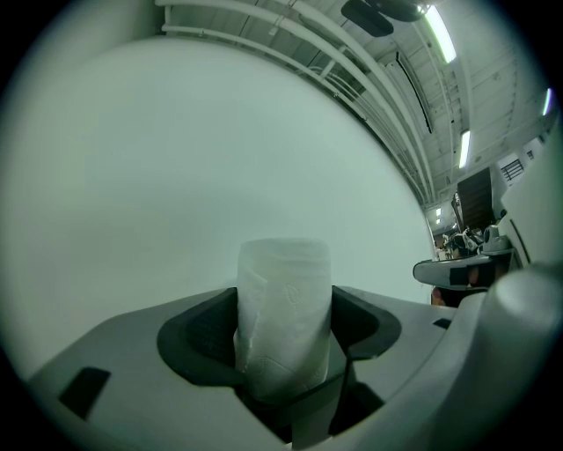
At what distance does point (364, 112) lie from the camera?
3.402ft

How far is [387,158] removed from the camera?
1.226m

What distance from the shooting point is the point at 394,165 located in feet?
4.825
